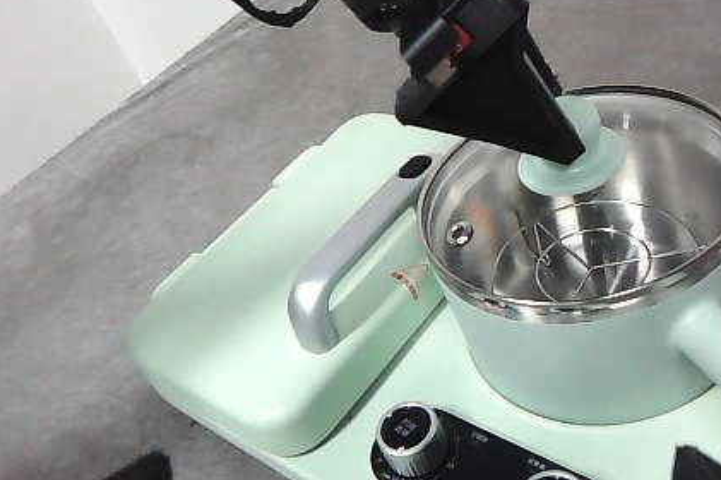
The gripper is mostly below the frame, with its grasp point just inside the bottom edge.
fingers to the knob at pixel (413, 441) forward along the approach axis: 223 millimeters
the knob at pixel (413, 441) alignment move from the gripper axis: left by 4 millimeters and down by 135 millimeters
